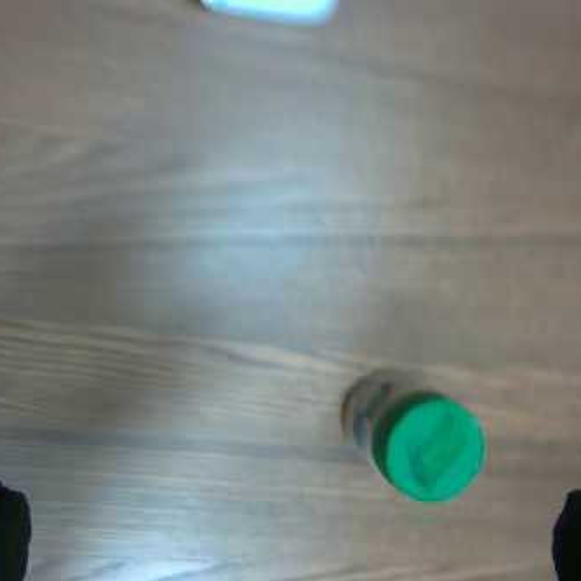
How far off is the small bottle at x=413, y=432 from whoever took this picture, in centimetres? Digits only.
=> 34.2
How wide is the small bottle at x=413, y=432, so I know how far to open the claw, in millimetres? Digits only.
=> 62
